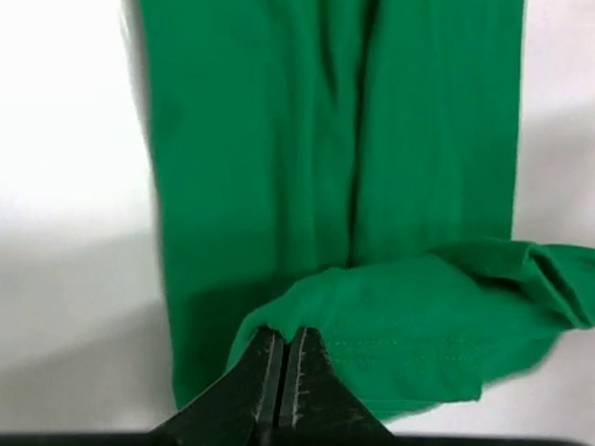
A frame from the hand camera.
Along the viewing direction, how far away is the green t-shirt @ (322,97), in cm? Just the number.

24.9

Which is nearer in depth, pixel (155,308) or pixel (422,425)?

pixel (155,308)

From this vantage point, how far off is pixel (335,162), in cm? Just the number.

25.8

Say how far the green t-shirt @ (322,97) is from pixel (444,16). Give it in cm. Just the number.

8.1

Compute the depth of pixel (319,270) in camera coordinates. Give it in cm. Just the number.

25.8

